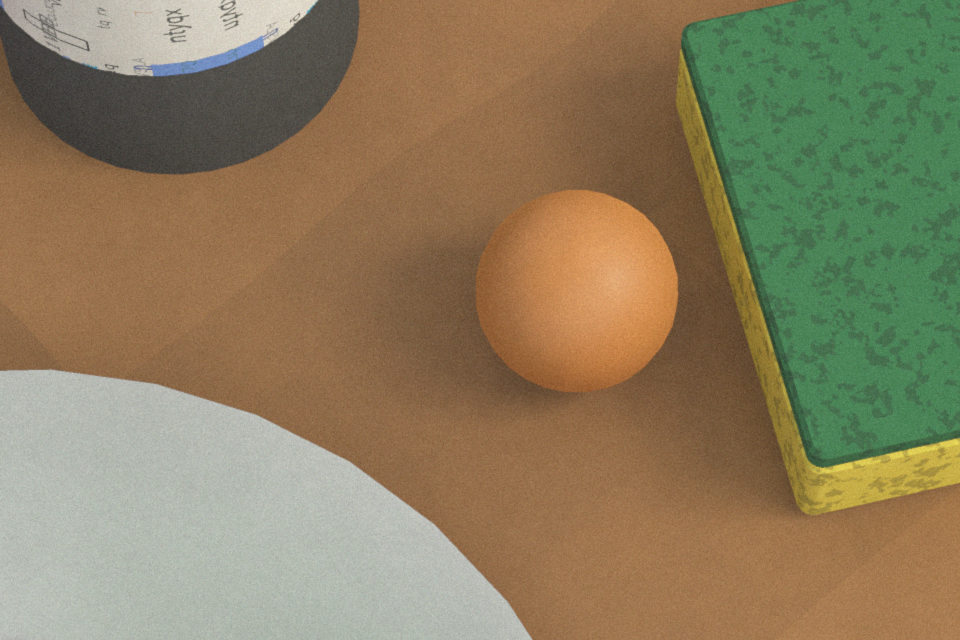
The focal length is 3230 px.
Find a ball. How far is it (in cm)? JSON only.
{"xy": [576, 291], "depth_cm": 61.5}
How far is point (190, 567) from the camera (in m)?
0.62
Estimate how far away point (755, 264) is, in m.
0.63
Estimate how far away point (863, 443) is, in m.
0.61
